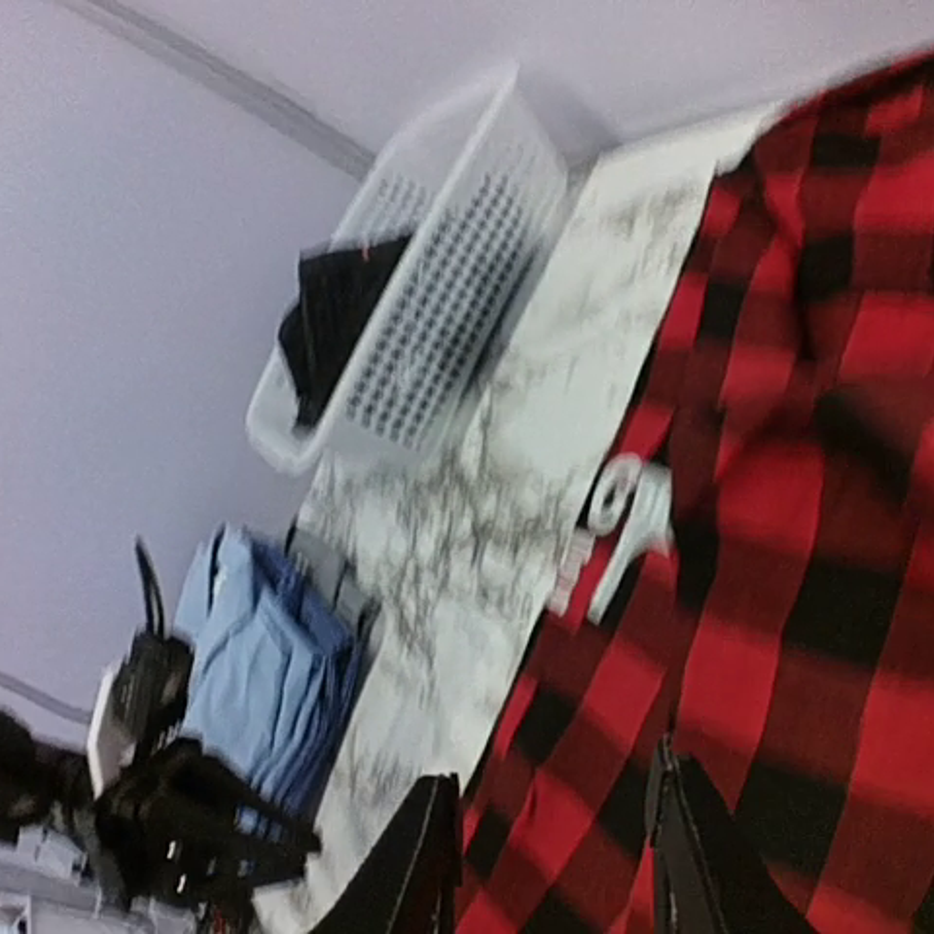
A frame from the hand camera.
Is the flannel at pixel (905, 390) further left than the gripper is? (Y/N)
N
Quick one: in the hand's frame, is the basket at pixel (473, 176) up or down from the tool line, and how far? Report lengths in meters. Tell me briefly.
The gripper should go 0.075 meters up.
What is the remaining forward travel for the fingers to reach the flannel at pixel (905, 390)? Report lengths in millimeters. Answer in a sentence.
The approach depth from the fingertips to the flannel at pixel (905, 390) is about 138 millimeters.
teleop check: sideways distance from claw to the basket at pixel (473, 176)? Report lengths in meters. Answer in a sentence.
Measured sideways from the fingers, the position of the basket at pixel (473, 176) is 0.041 meters left.
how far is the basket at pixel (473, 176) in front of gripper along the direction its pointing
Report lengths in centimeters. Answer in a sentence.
The approach-axis offset between the TCP and the basket at pixel (473, 176) is 43.6 centimeters.
